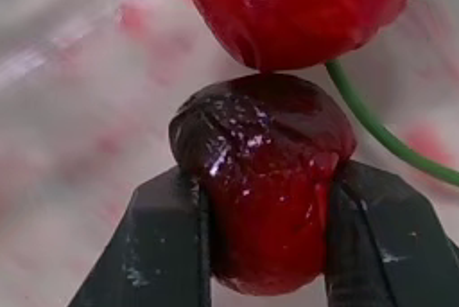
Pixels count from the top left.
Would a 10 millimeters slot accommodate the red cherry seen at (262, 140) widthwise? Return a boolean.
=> False
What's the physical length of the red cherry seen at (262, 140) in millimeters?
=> 29 millimeters.
